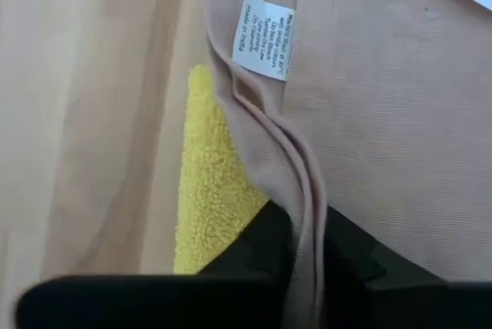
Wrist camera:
**Can you estimate how far the yellow-green towel seen at column 221, row 201 is from the white tag seen at column 263, row 39 in mm?**
Looks like 56 mm.

**Looking at this photo, what's the depth of the yellow-green towel in mm?**
107 mm, roughly.

**Camera distance of the white tag seen at column 263, row 39 in mm?**
The white tag seen at column 263, row 39 sits about 107 mm away.

**I'm curious how wide the white tag seen at column 263, row 39 is. Measure in mm.**
The white tag seen at column 263, row 39: about 19 mm.

